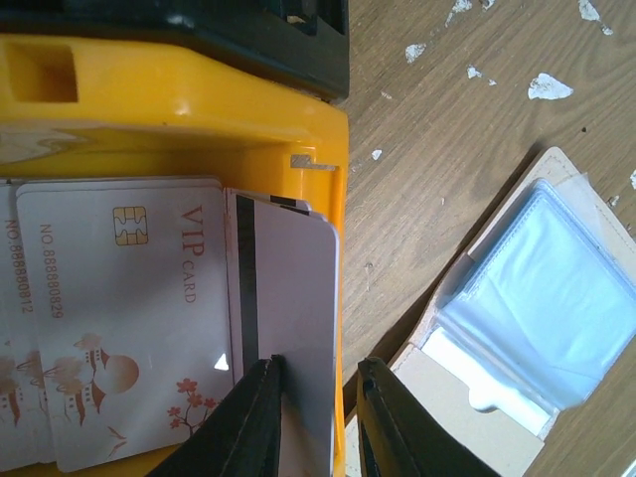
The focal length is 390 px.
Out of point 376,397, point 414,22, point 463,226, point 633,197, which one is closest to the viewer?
point 376,397

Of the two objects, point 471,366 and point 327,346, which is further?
point 471,366

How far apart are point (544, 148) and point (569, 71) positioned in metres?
0.032

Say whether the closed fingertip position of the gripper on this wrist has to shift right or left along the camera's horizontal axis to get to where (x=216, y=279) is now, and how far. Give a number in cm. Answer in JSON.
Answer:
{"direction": "left", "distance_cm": 3.3}

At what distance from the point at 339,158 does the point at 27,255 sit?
8.9cm

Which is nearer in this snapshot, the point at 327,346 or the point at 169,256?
the point at 327,346

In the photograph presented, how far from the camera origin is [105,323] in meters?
0.116

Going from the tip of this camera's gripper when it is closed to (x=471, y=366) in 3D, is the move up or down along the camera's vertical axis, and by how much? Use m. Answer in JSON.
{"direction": "down", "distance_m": 0.019}

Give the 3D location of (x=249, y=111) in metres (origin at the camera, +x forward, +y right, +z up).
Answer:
(0.068, -0.012, 0.023)

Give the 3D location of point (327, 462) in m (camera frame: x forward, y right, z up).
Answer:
(0.084, 0.002, -0.048)

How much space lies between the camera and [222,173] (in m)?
0.120

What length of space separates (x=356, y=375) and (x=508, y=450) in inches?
3.59

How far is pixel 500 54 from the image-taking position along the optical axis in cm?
14.9

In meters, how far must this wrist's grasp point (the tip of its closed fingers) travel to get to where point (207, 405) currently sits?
0.058

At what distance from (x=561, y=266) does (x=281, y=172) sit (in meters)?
0.137

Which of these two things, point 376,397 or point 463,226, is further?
point 463,226

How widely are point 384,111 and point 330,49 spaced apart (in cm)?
5.4

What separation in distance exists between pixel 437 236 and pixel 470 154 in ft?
0.114

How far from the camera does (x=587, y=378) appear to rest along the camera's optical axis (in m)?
0.182

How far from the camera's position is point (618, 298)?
7.02 inches

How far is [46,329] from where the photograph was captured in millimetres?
111

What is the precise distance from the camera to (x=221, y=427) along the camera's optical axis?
62 mm

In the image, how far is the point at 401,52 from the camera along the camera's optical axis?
0.453 ft

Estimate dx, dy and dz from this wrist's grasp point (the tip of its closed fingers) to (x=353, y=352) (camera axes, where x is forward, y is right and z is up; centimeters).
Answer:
(6.3, 1.4, -1.0)

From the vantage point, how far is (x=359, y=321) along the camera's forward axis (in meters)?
0.156

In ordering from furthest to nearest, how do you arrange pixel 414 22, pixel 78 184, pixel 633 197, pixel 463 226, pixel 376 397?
pixel 633 197, pixel 463 226, pixel 414 22, pixel 78 184, pixel 376 397

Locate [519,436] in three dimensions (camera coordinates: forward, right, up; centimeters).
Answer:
(18.5, 9.7, -9.3)
